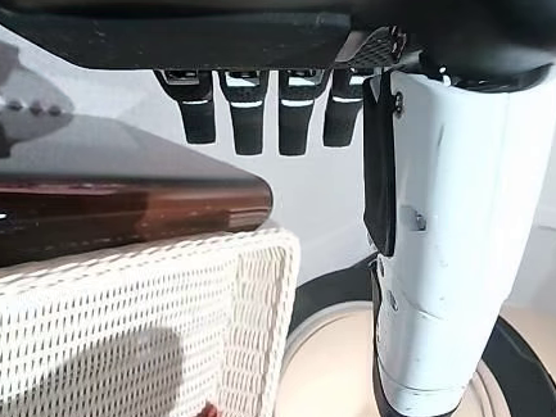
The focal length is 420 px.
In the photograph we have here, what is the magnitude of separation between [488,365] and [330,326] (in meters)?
0.198

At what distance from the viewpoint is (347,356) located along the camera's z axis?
62.5 centimetres

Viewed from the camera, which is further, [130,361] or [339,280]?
[339,280]

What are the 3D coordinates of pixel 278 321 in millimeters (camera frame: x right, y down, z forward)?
(-1, 109, 409)

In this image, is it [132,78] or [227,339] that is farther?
[132,78]

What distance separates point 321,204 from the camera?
1026 mm

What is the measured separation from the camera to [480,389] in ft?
1.622

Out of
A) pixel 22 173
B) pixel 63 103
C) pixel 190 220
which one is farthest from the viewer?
pixel 63 103

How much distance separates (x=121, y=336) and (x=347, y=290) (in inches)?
13.79

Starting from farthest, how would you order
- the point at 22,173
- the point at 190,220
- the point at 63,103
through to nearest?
1. the point at 63,103
2. the point at 190,220
3. the point at 22,173

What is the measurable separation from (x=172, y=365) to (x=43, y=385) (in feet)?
0.377

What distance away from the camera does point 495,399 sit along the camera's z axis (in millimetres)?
486

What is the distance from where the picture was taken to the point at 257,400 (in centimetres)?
43.1

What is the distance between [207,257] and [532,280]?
3.400 ft

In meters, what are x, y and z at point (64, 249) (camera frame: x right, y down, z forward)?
(-0.147, 0.028, 0.287)

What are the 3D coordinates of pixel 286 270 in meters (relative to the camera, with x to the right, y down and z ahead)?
(0.008, 0.058, 0.397)

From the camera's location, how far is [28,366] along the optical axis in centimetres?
29.3

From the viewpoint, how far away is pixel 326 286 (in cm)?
63.1

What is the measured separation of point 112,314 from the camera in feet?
1.085

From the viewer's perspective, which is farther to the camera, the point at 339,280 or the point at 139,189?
the point at 339,280

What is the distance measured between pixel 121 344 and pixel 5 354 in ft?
0.283

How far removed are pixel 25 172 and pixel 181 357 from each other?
222 mm

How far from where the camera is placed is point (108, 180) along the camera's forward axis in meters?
0.311
